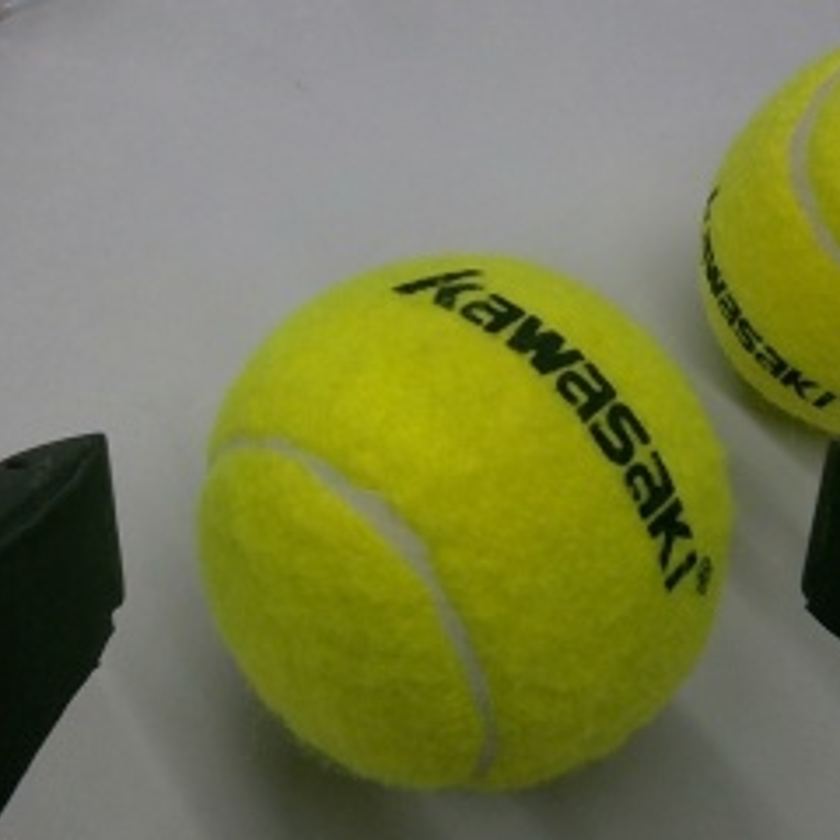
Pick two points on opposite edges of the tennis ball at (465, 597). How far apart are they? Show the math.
Actual size ≈ 5.8 cm
Edges: (465, 257), (465, 785)
Apparent size = 785 - 257 = 528 px
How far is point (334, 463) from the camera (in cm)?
7.5
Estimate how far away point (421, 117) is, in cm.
18.9
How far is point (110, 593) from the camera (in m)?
0.09
